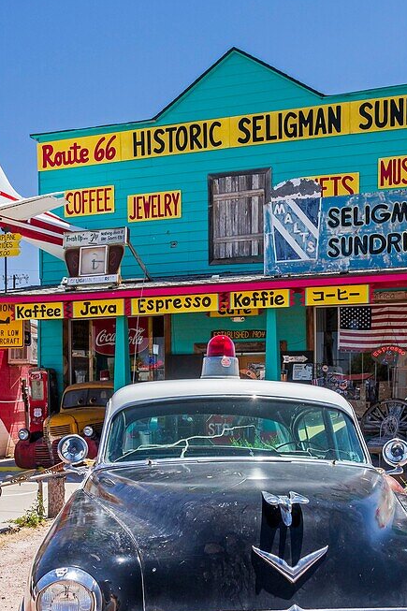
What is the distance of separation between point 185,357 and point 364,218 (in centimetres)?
489

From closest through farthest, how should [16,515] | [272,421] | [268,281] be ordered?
[272,421] < [16,515] < [268,281]

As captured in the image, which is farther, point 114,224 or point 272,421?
point 114,224

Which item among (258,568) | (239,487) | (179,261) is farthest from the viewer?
(179,261)

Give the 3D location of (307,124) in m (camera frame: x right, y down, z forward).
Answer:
(2.02, -3.47, 14.78)

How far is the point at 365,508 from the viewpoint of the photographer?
10.3ft

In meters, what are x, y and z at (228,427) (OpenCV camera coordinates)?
(0.15, 0.72, 4.35)

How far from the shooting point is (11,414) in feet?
60.5

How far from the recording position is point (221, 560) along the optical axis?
9.05 ft

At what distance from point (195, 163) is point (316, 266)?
4.21 metres

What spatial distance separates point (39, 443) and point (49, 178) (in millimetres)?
5976

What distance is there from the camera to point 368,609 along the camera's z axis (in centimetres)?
262

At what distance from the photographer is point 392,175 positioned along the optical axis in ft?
46.1

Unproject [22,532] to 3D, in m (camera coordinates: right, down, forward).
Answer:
(-2.02, 2.54, 8.19)

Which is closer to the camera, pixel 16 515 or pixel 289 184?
pixel 16 515

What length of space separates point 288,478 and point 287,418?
0.92 m

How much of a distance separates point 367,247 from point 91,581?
1075 centimetres

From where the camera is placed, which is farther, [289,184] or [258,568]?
[289,184]

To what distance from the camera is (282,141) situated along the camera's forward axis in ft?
49.0

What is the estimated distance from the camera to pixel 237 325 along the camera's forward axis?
1521 centimetres

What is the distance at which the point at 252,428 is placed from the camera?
436 centimetres

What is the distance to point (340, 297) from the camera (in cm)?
1200

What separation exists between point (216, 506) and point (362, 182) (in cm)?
1195
